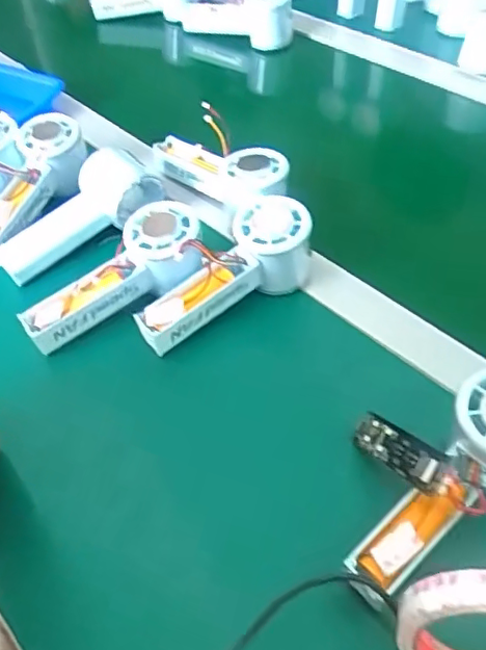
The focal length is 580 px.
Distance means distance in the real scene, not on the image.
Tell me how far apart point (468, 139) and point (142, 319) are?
1.668ft

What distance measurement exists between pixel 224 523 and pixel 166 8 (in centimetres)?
72.6

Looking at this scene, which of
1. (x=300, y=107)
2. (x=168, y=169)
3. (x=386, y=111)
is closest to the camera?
(x=168, y=169)

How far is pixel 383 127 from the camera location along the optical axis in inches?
31.67

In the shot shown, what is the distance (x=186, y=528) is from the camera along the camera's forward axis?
41.5cm

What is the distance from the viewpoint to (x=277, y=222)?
1.429 feet

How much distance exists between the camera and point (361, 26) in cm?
76.2

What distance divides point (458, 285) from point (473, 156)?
1.222 ft

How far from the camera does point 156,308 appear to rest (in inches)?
16.53

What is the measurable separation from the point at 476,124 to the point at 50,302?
1.758 ft

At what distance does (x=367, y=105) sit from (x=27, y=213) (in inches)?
20.38

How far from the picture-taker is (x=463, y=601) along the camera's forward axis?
24.3cm

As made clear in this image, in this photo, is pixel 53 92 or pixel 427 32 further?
pixel 427 32

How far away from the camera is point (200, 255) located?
0.44m

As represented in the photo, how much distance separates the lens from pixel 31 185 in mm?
520

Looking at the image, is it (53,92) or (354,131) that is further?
(354,131)

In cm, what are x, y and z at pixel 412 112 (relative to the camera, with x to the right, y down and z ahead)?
(22.0, -27.6, 75.0)

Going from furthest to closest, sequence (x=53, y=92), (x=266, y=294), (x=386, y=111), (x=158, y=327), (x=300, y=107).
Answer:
(x=300, y=107)
(x=386, y=111)
(x=53, y=92)
(x=266, y=294)
(x=158, y=327)

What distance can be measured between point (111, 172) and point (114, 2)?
0.46 metres

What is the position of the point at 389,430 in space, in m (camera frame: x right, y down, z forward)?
(0.088, 0.063, 0.357)

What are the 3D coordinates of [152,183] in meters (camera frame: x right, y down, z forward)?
(-0.079, -0.123, 0.497)

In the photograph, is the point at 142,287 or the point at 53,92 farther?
the point at 53,92

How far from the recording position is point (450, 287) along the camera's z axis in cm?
106.8
